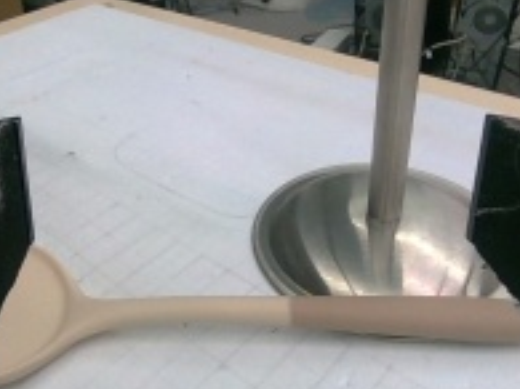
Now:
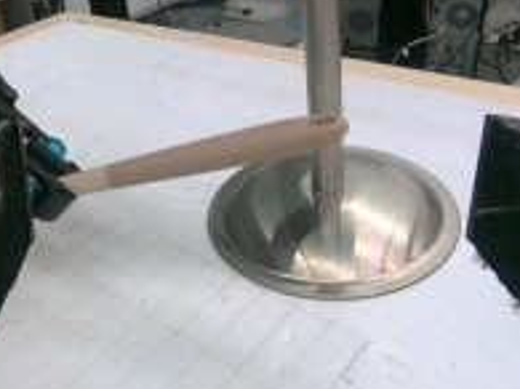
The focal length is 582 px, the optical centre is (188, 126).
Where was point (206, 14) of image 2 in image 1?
[224, 0]
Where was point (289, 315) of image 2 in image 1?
[344, 355]
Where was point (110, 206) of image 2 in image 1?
[147, 214]
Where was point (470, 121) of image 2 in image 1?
out of view
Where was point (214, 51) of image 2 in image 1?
[251, 50]
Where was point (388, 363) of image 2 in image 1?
out of view
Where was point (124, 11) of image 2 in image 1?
out of view
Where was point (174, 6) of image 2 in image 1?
out of view
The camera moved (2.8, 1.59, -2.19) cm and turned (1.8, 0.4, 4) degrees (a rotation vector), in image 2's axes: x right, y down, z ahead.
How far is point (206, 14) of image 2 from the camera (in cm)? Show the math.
In image 1: (224, 0)
Lens distortion: small
Without the rotation = (224, 0) rotated by (-1.8, -0.4, -4) degrees = (212, 17)
Disparity in x = 212 - 206 = 6 px, too small to triangulate
Estimated depth ≈ 284.7 cm
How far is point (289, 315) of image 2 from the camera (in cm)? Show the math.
In image 1: (344, 355)
Lens distortion: small
Without the rotation = (344, 355) rotated by (-1.8, -0.4, -4) degrees = (358, 364)
Disparity in x = 358 - 289 = 69 px
Pixels from centre = 358 - 188 = 170 px
Depth = (focal length · move right - pixels from centre · move ahead) / disparity = (582 · 2.8 - 170 · (-2.19)) / 69 = (1629.6 - (-372.3)) / 69 = 2001.9 / 69 = 29.0 cm
